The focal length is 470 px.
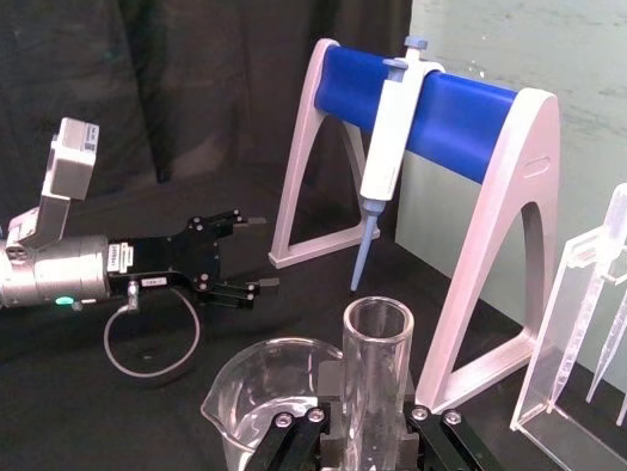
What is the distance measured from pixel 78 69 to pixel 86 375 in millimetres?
466

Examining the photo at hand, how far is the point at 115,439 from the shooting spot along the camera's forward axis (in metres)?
0.40

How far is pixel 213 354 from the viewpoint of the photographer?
484 mm

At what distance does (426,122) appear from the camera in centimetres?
39.1

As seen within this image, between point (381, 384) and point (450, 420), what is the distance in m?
0.03

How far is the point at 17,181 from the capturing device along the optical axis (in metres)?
0.74

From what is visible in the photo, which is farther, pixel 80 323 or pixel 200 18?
pixel 200 18

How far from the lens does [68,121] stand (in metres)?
0.32

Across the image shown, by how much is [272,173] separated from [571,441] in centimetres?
64.2

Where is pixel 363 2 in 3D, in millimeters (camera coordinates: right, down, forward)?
(89, -411, 816)

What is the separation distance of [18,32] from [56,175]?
0.47 m

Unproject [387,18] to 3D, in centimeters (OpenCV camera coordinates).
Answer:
(13.3, -38.9, 82.8)

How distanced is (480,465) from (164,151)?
2.604 feet

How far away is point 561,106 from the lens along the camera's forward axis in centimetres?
69.2

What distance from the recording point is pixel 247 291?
0.43 metres

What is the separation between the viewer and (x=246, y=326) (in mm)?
521

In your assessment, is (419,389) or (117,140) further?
(117,140)

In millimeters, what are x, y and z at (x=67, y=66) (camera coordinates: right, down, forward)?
(-359, -247, 687)

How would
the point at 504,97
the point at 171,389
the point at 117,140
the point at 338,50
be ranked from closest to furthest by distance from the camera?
the point at 504,97
the point at 171,389
the point at 338,50
the point at 117,140

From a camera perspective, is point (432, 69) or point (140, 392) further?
point (140, 392)

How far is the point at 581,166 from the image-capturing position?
0.69m

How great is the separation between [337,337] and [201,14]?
1.830 ft

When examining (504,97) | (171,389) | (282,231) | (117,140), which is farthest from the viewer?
(117,140)
